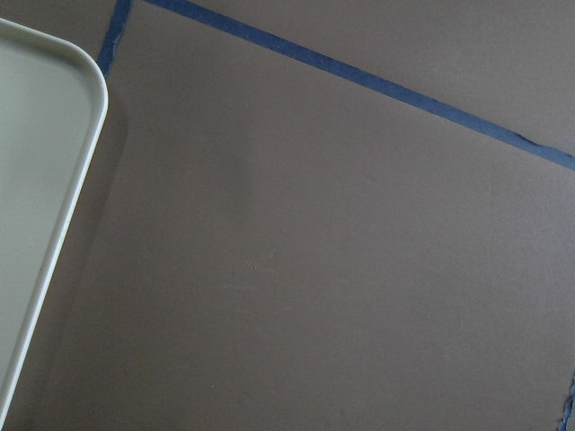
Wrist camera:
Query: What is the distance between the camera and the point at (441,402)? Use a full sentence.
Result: The scene depth at the point at (441,402) is 30.6 cm.
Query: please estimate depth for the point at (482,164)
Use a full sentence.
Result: The point at (482,164) appears at a camera distance of 30.6 cm.
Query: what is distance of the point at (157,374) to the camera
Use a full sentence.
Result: From where the picture was taken, the point at (157,374) is about 27.3 cm away.
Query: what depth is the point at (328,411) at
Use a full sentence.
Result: In this image, the depth of the point at (328,411) is roughly 29.3 cm.
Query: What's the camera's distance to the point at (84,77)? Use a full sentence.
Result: The point at (84,77) is at a depth of 25.7 cm.
